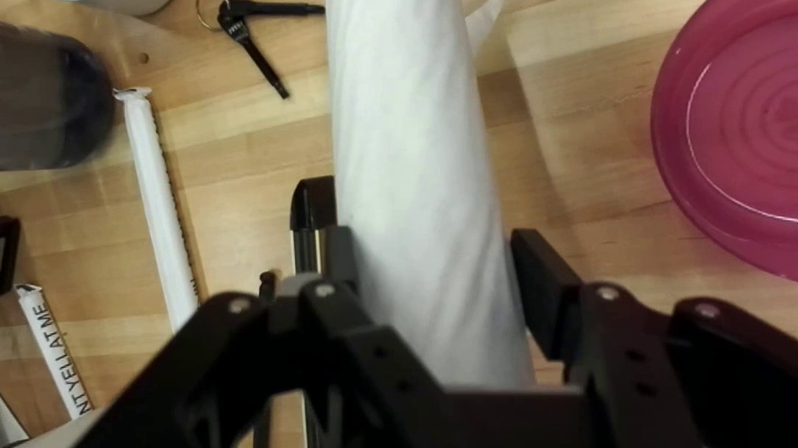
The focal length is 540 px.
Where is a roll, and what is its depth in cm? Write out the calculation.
Pixel: (413, 137)
Edge pixels: (334, 171), (490, 159)
Apparent size = √((490 − 334)² + (171 − 159)²) = 156 px
True size ≈ 4.6 cm
Depth = focal length × true size / apparent size = 540 × 4.6 / 156 = 15.9 cm
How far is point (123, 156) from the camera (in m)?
0.371
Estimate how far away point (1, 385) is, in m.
0.444
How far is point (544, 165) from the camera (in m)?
0.267
